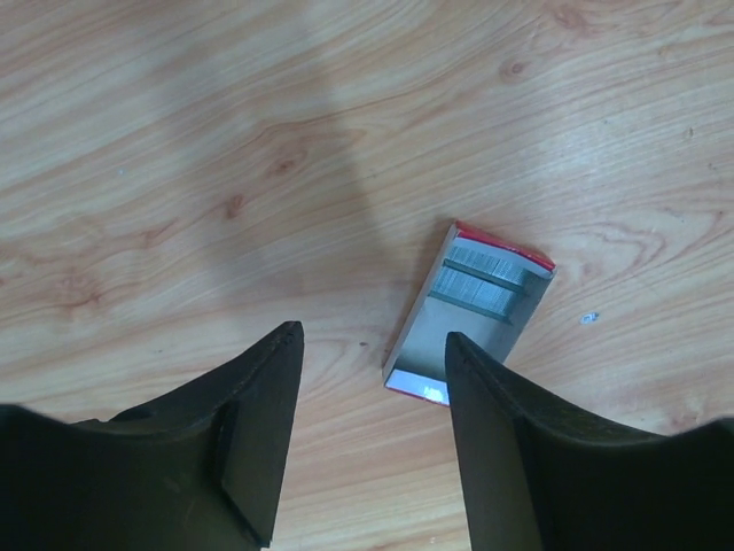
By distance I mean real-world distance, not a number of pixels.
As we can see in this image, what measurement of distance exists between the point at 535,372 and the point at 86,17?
7.53 inches

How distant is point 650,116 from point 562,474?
12.9cm

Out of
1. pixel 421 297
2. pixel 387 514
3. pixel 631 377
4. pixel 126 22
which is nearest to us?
pixel 126 22

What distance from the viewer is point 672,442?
1.53 inches

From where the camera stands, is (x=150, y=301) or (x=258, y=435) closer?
(x=258, y=435)

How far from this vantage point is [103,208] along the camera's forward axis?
0.485ft

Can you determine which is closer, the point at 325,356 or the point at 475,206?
the point at 475,206

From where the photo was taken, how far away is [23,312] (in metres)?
0.165

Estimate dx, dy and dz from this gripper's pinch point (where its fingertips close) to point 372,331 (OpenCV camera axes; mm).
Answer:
(0, 1, 21)

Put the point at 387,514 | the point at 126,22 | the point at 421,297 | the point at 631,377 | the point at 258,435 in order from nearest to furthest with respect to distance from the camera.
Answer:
the point at 258,435 < the point at 126,22 < the point at 421,297 < the point at 631,377 < the point at 387,514

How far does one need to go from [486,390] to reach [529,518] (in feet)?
0.095

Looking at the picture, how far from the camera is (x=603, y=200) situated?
0.489 feet

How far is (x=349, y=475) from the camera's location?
0.206 m

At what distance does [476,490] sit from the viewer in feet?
0.317

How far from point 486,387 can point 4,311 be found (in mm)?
176

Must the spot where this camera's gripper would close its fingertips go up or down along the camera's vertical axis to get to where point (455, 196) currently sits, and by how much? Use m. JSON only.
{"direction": "up", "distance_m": 0.046}

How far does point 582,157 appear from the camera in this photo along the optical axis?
0.469 feet

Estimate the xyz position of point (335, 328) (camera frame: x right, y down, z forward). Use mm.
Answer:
(-15, 19, 170)

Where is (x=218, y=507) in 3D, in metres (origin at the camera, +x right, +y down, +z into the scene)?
(-0.025, 0.037, 0.072)

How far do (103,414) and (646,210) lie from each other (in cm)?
22.5

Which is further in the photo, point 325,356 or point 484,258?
point 325,356

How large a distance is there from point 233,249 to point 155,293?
35mm

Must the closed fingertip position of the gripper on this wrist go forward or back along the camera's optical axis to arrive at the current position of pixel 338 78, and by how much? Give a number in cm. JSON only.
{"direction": "back", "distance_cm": 1.8}

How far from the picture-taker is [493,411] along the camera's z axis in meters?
0.084

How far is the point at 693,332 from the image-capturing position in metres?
0.173

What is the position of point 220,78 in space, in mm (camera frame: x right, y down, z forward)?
(-45, -59, 131)

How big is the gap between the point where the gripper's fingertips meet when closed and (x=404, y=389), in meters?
0.033
